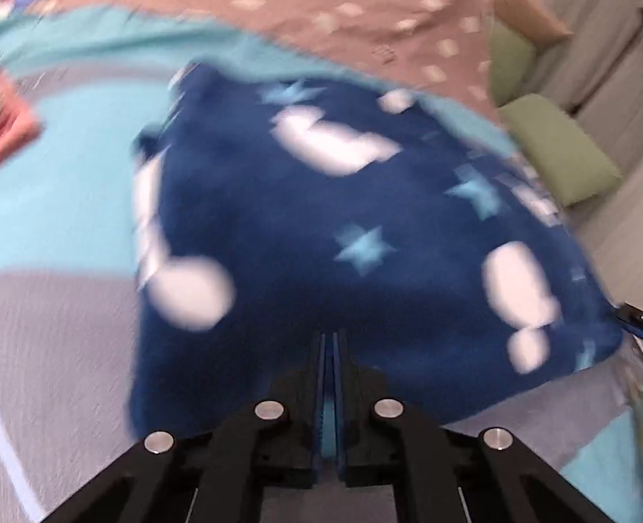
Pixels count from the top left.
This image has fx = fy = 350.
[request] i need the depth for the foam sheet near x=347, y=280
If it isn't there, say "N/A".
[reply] N/A
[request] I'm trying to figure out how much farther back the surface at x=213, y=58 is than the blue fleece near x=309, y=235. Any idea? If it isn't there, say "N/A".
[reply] About 15 inches.
